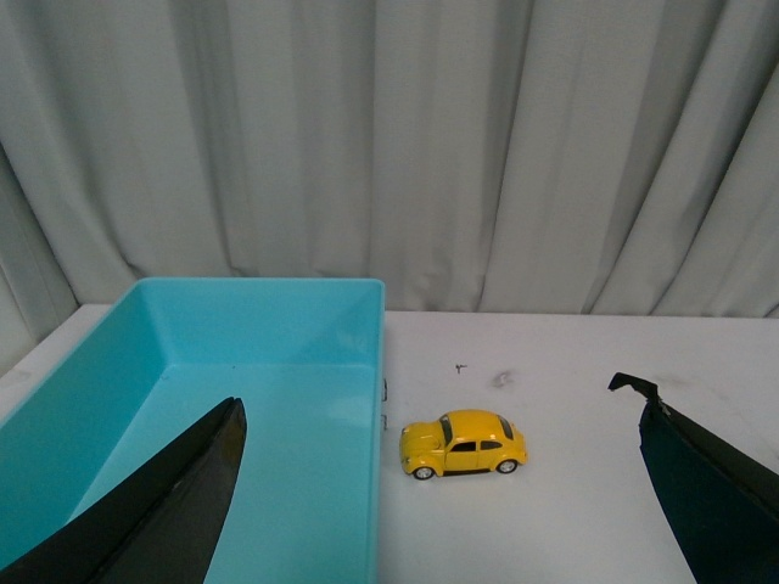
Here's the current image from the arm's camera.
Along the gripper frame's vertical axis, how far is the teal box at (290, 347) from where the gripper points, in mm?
Down: 224 mm
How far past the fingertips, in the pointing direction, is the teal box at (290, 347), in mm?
332 mm
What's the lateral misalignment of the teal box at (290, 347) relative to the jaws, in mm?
Left: 110 mm
